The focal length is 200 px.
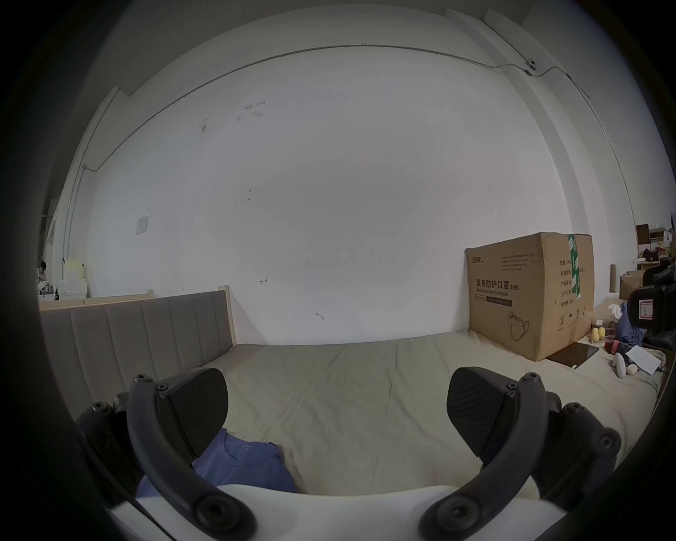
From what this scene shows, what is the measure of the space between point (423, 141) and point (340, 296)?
1174mm

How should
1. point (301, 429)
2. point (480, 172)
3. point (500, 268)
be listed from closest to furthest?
point (301, 429) < point (500, 268) < point (480, 172)

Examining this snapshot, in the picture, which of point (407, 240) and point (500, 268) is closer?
point (500, 268)

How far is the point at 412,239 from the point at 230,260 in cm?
114.3

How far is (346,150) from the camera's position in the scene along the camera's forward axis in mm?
1149

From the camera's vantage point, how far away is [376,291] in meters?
1.12

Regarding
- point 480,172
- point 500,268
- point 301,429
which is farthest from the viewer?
point 480,172

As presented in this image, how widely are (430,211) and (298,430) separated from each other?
1.23 m

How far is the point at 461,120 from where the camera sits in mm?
1085

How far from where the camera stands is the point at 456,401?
0.226 ft

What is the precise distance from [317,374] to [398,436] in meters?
0.44

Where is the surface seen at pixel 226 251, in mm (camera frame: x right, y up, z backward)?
(-734, 123, -1192)

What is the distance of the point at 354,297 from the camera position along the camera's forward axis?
112.9cm

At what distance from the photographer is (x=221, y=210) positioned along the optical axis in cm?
120.3

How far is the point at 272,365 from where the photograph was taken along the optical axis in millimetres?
826

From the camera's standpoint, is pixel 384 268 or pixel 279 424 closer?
pixel 279 424

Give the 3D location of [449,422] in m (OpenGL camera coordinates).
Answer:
(0.279, -0.381, -0.356)

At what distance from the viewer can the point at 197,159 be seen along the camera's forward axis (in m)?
1.24

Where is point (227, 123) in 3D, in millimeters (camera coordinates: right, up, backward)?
(-941, 1247, -1228)

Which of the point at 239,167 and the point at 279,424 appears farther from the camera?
the point at 239,167

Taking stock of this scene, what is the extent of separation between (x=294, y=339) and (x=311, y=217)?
73.9cm

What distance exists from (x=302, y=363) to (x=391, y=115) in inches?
65.68

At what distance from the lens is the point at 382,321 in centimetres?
111.4
